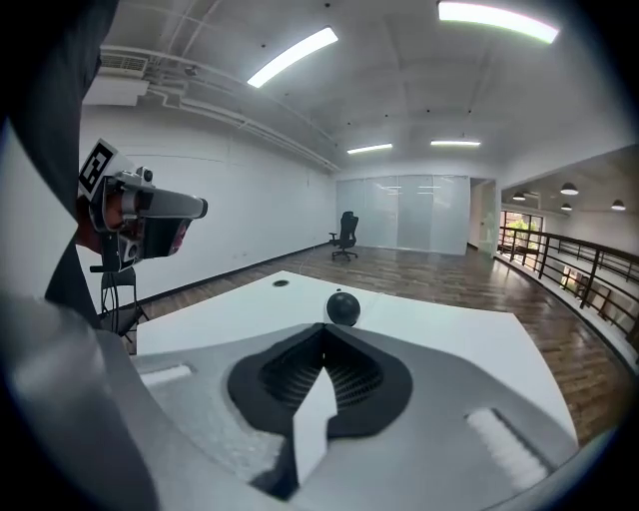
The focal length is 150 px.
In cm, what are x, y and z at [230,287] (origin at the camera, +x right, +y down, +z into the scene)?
(-139.9, 53.2, 200.2)

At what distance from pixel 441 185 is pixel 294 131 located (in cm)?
405.5

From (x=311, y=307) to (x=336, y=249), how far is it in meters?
4.144

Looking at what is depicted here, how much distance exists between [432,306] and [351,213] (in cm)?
296.7

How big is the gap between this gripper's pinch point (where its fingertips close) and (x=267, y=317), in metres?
0.300

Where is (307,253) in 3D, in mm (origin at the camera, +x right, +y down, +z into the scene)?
(-465, 21, 4049)

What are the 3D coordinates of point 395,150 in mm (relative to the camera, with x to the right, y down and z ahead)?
(2087, -2980, 3670)

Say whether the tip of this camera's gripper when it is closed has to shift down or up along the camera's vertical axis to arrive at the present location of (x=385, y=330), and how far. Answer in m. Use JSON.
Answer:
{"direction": "down", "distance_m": 0.117}

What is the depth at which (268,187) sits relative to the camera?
9.557 feet

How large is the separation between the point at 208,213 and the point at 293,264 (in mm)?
1836

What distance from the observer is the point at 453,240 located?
11.092 feet

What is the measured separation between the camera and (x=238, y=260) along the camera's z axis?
260.0cm

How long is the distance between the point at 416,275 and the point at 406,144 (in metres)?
3.786

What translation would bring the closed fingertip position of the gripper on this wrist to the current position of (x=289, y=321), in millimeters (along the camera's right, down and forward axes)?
(-77, 113, 230)

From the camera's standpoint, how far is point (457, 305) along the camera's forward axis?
1.331 metres

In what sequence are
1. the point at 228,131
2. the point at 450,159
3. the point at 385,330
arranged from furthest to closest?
the point at 450,159, the point at 228,131, the point at 385,330

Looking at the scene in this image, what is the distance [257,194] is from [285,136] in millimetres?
1254

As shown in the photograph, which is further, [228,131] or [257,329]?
[228,131]

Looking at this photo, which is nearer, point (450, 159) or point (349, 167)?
point (450, 159)

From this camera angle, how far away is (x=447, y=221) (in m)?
3.390

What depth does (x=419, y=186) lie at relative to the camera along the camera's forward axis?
11.801 ft

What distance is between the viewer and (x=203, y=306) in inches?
14.44

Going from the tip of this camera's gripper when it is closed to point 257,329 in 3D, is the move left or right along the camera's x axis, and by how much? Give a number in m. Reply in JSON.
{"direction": "left", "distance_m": 0.145}

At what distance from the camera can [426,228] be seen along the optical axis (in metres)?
3.718

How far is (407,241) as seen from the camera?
4.044 metres

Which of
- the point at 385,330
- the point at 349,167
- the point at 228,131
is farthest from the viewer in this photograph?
the point at 349,167

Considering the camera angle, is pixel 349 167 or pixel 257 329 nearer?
pixel 257 329
